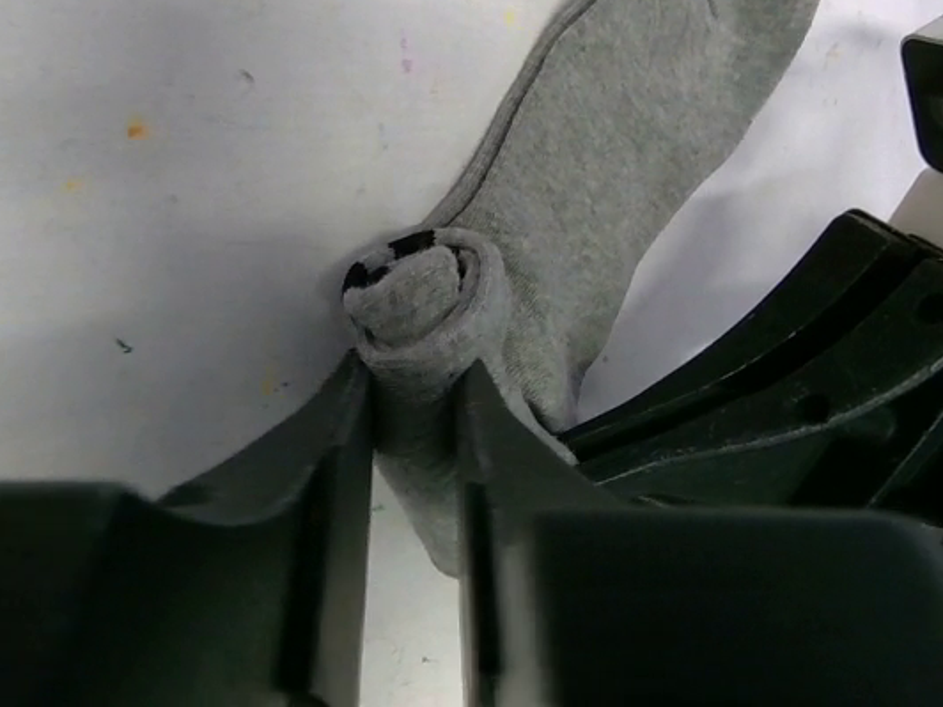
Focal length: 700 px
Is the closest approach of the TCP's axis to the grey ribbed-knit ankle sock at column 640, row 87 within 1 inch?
No
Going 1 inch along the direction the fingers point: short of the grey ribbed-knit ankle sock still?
Yes
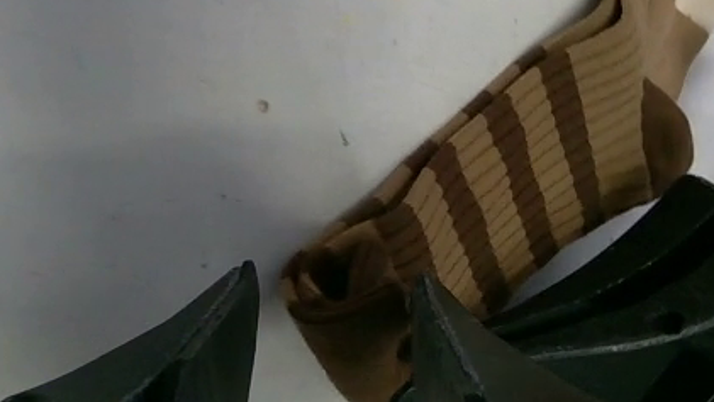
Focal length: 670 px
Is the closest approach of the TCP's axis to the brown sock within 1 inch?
No
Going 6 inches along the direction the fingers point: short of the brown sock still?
No
